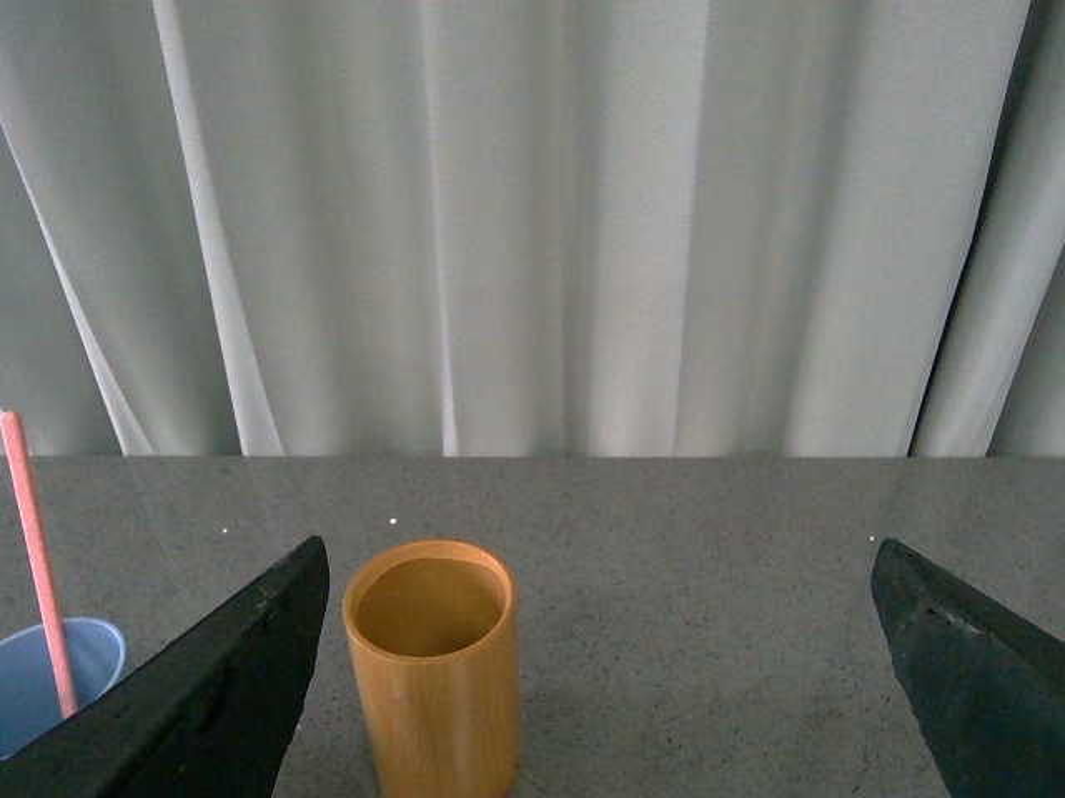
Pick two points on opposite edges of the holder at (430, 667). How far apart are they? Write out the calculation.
Physical size ≈ 7.3 cm
Edge pixels: (354, 671), (516, 667)
Size in pixels = sqrt((516 - 354)^2 + (671 - 667)^2) = 162 px
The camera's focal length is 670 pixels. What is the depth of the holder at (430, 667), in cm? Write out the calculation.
Distance from the camera = focal length * physical size / size in pixels = 670 * 7.3 / 162 = 30.2 cm
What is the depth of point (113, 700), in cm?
6.6
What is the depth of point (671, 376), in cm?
58.6
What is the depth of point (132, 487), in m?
0.602
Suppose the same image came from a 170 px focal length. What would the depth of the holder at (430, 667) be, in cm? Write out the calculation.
Distance from the camera = focal length * physical size / size in pixels = 170 * 7.3 / 162 = 7.7 cm
